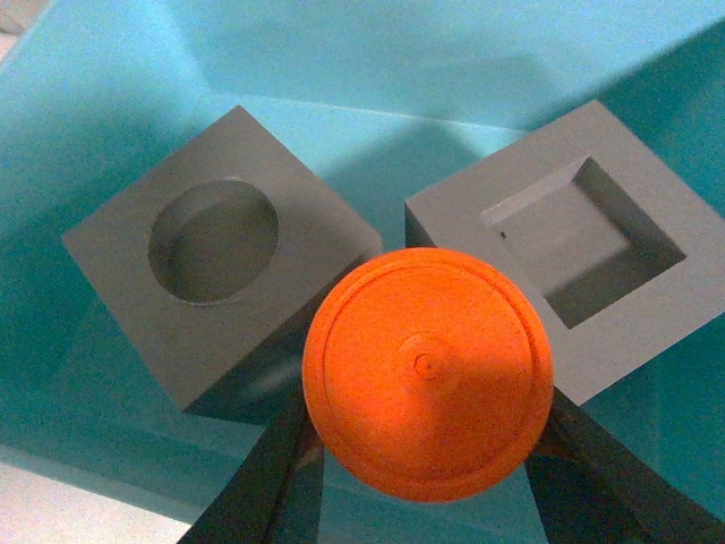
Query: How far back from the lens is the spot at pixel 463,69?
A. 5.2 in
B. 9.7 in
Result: B
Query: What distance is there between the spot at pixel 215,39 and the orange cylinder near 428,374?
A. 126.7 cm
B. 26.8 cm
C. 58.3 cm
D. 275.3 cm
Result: B
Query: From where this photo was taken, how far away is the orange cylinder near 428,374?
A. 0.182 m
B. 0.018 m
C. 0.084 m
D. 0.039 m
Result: C
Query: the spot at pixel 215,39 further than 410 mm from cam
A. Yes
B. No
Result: B
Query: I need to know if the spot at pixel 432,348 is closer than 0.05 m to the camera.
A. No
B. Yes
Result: A
